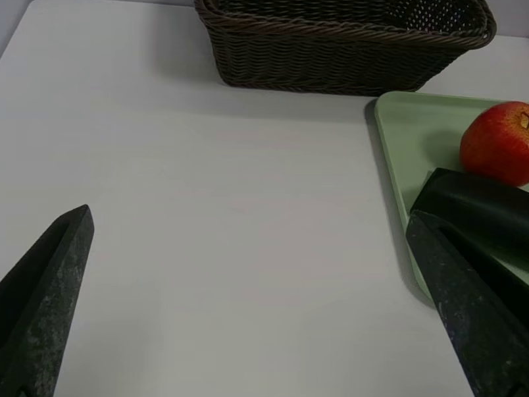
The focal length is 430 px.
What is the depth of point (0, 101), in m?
0.446
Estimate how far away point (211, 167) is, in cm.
40.9
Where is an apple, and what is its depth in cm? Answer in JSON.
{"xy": [513, 138], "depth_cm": 36.1}
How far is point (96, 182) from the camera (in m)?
0.392
